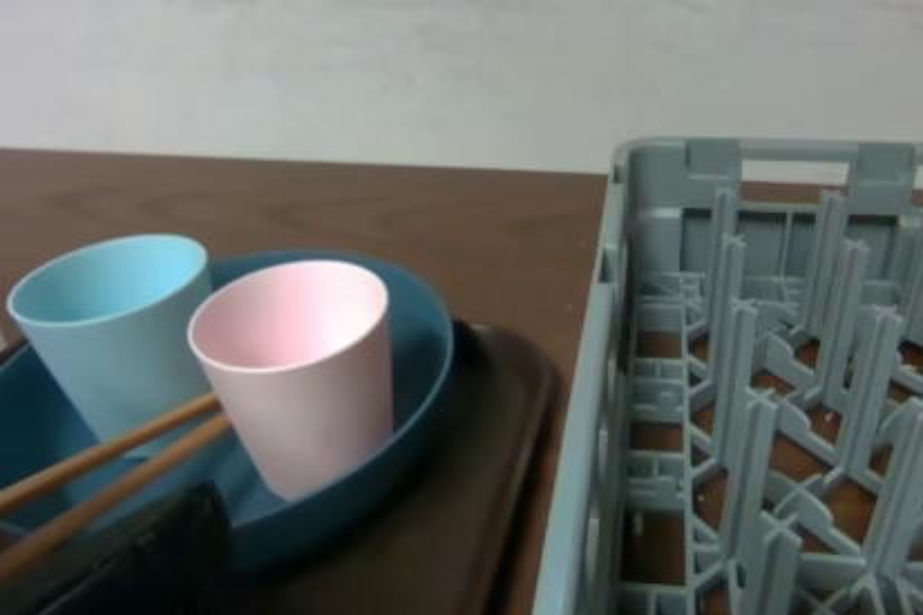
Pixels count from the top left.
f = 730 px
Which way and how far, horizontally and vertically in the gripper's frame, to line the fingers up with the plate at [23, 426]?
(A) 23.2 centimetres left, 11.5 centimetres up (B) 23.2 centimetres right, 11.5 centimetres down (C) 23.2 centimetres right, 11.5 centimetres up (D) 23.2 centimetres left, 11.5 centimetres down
(D)
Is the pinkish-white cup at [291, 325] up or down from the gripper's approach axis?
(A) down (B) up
(A)
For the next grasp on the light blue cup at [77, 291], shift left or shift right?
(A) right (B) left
(B)
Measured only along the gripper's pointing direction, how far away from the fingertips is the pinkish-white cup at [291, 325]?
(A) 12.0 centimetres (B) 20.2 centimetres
(B)
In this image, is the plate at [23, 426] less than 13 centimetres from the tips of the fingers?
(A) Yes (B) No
(B)
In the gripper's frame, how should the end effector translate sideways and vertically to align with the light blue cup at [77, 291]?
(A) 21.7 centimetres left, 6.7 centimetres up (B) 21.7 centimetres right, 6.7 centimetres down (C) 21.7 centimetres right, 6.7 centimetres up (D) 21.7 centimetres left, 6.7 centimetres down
(D)
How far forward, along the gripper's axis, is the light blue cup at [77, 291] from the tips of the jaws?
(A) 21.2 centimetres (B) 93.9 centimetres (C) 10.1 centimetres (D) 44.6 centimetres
(A)
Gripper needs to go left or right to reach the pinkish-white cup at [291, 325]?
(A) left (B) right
(A)
